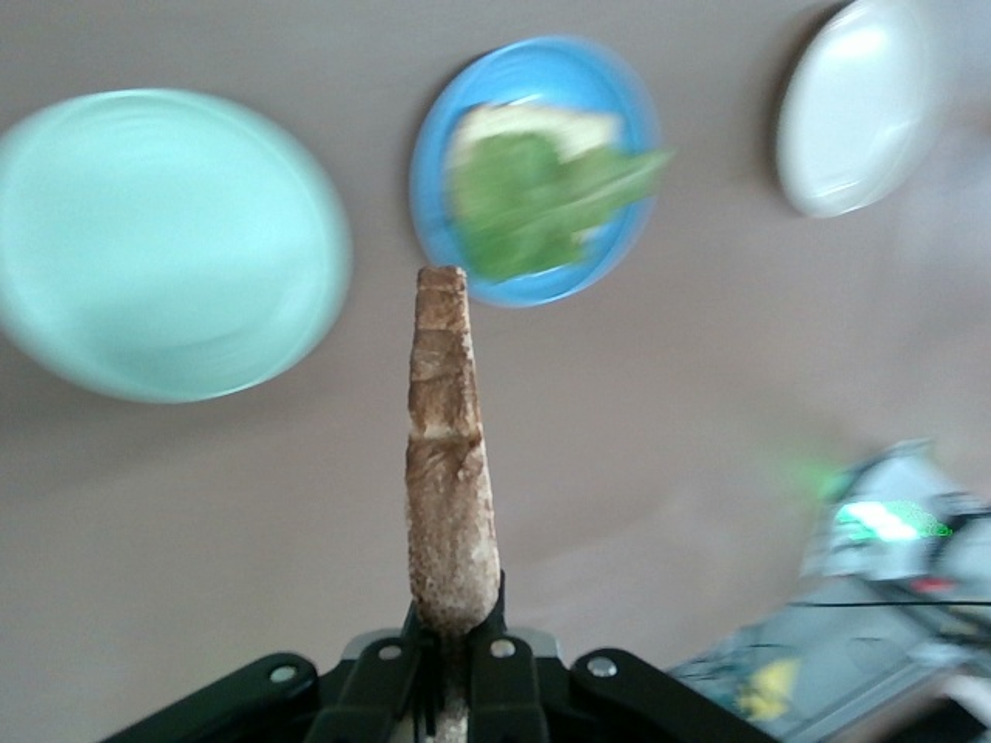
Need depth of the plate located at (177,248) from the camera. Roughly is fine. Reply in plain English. The distance from the camera to the plate located at (177,248) is 40 centimetres.
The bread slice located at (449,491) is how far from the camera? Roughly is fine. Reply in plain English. The camera is separated from the bread slice located at (449,491) by 13 centimetres.
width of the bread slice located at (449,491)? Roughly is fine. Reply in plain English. From the image, the width of the bread slice located at (449,491) is estimated at 2 centimetres.
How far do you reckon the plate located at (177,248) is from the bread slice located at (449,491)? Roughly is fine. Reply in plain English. Going straight from the plate located at (177,248) to the bread slice located at (449,491) covers 35 centimetres.
